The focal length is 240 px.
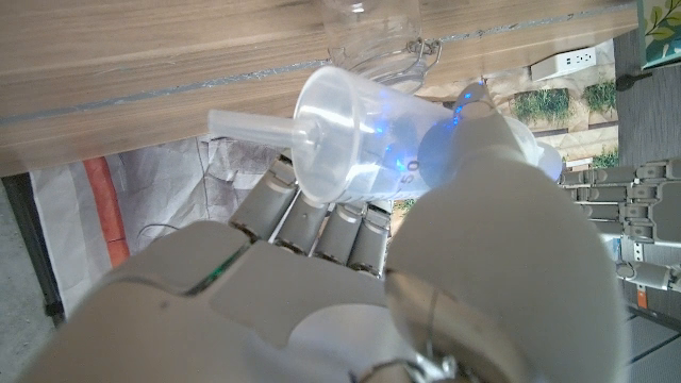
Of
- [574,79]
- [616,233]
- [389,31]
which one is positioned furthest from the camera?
[574,79]

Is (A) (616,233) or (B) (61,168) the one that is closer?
(A) (616,233)

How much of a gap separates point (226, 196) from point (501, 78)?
79.0cm

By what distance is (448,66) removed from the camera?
498 mm

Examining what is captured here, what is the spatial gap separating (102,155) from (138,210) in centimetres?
11.9

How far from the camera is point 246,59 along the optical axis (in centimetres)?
27.2

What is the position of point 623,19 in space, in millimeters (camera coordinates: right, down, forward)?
(571, -341, 489)

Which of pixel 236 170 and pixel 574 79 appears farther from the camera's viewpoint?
pixel 574 79

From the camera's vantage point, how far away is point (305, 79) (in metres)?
0.371

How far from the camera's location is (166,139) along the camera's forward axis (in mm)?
499

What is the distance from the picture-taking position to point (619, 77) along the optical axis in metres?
0.748

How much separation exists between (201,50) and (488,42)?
0.447 m

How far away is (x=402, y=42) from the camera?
16.9cm

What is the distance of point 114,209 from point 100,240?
0.068 metres

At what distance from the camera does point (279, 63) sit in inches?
11.87

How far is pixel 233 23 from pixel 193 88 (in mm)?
138

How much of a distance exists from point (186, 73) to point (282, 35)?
0.397 ft

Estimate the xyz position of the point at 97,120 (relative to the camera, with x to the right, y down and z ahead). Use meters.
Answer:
(-0.340, -0.101, 0.328)

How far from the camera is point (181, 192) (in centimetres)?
53.9

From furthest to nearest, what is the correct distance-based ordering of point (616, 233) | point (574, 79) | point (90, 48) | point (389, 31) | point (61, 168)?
point (574, 79) > point (61, 168) > point (616, 233) > point (90, 48) > point (389, 31)

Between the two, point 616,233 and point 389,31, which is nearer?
point 389,31

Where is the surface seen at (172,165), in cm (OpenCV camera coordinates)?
(-38.5, -7.1, 53.3)

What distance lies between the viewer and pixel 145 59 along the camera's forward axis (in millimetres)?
227
